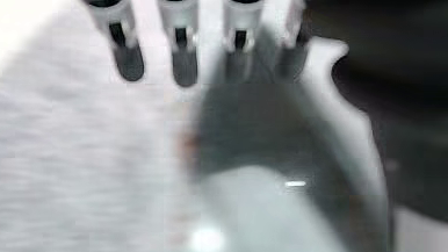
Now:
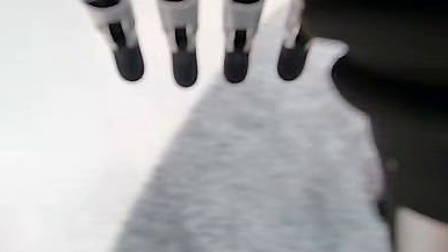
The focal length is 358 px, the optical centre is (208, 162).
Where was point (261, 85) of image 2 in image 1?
[77, 56]
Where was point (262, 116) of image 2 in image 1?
[75, 86]
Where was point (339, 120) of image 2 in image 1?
[154, 90]
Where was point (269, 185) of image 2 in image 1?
[80, 155]
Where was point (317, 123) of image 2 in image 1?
[132, 93]
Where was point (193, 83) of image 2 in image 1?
on the gripper
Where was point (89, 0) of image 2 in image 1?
on the gripper
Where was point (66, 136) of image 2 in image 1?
out of view
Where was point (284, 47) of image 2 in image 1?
on the gripper
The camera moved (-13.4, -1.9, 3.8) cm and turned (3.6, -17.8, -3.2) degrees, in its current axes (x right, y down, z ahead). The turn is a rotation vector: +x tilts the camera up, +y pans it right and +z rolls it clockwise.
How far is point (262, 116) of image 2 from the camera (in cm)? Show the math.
In image 1: (75, 86)
Lens distortion: small
Without the rotation = (75, 86) rotated by (-3.6, 17.8, 3.2) degrees = (196, 109)
Parallax in x = 196 − 262 = -66 px
Pixels from centre = 196 − 208 = -12 px
Depth = (focal length × move right − pixels from centre × move ahead) / parallax = (358 × (-13.4) − (-12) × 3.8) / (-66) = (-4797.2 − (-45.6)) / (-66) = -4751.6 / (-66) = 72.0 cm
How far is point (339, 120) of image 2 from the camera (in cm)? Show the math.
In image 1: (154, 90)
Lens distortion: small
Without the rotation = (154, 90) rotated by (-3.6, 17.8, 3.2) degrees = (270, 113)
Parallax in x = 270 − 339 = -69 px
Pixels from centre = 270 − 208 = 62 px
Depth = (focal length × move right − pixels from centre × move ahead) / parallax = (358 × (-13.4) − 62 × 3.8) / (-69) = (-4797.2 − 235.6) / (-69) = -5032.8 / (-69) = 72.9 cm
